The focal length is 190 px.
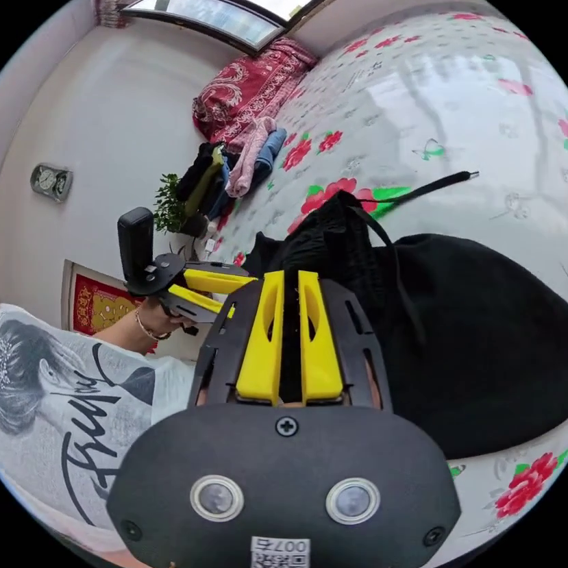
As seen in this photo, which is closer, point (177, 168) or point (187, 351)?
point (177, 168)

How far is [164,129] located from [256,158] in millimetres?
1443

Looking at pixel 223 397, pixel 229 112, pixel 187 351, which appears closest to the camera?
pixel 223 397

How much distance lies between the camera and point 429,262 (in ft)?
0.59

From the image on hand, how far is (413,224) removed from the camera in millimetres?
236

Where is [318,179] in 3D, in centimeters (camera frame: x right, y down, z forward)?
(9.2, -27.2, 45.7)

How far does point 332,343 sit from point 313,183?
0.49 meters

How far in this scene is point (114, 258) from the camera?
145.2cm

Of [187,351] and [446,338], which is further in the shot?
[187,351]

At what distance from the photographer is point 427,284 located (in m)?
0.18

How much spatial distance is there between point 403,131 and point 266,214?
477 mm

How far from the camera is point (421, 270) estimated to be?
186 mm

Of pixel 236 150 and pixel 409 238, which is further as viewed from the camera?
pixel 236 150

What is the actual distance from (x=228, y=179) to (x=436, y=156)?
944 millimetres

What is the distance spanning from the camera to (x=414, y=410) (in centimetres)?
15.5

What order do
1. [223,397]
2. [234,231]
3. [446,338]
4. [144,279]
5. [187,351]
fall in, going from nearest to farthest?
1. [223,397]
2. [446,338]
3. [144,279]
4. [234,231]
5. [187,351]

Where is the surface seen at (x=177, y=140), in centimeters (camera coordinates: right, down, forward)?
(-100.1, -133.7, 135.1)

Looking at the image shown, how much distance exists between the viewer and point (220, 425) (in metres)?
0.04

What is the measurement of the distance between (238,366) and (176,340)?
2741mm

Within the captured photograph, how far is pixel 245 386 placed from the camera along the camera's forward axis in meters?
0.06

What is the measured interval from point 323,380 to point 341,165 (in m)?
0.48

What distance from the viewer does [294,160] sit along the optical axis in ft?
2.02

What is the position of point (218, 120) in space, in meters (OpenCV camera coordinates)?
(-0.535, -1.338, 1.192)
